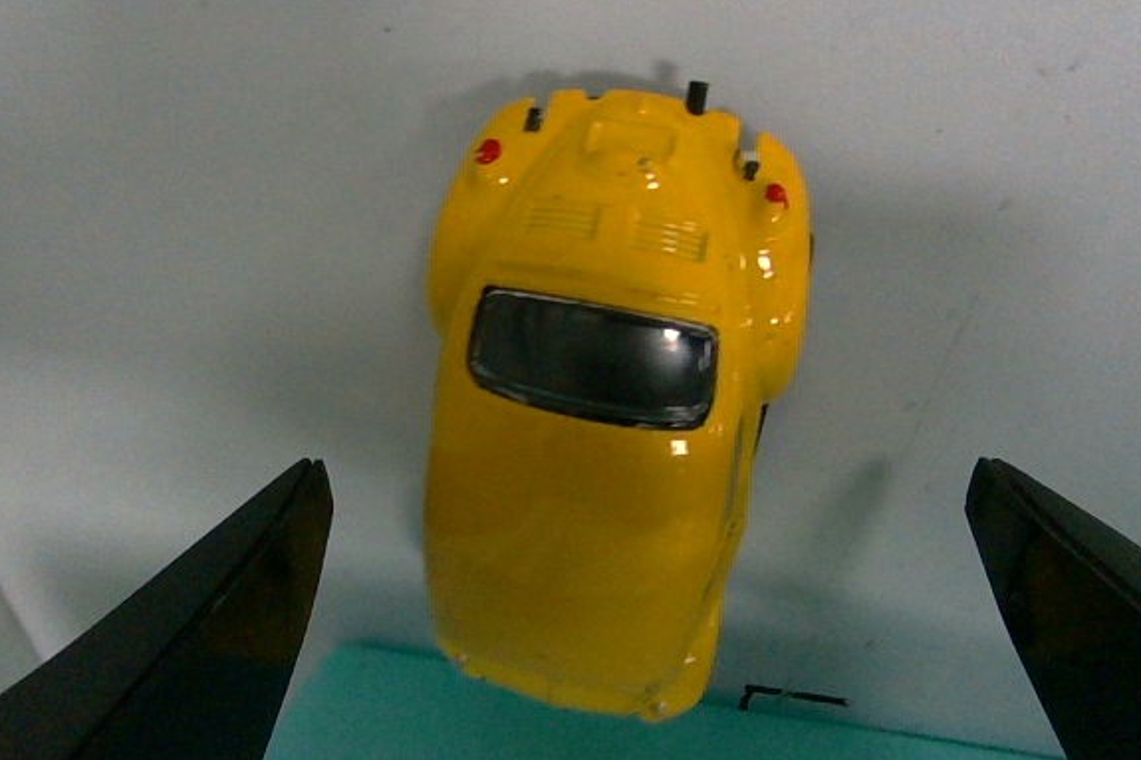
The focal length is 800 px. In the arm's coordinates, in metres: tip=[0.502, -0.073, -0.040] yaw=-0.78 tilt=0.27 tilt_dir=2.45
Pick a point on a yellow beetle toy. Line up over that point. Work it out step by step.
Yellow beetle toy: at (608, 409)
Spot straight below the gripper: (634, 466)
Gap right in the image ≈ -0.001 m
Gap up in the image ≈ 0.023 m
Image right, in the arm's axes = (cos(yaw), sin(yaw)) = (cos(-0.78), sin(-0.78)) = (0.711, -0.703)
Image up, in the arm's axes = (-sin(yaw), cos(yaw)) = (0.703, 0.711)
Move = gap right · image right + gap up · image up = -0.001 · (0.711, -0.703) + 0.023 · (0.703, 0.711) = (0.015, 0.017) m
Goal = tip + move = (0.502, -0.073) + (0.015, 0.017) = (0.517, -0.056) m
Distance to move = √(0.015² + 0.017²) = 0.023 m
Lined up to begin with (within 0.02 m)? 0.023 ≥ 0.02, so no
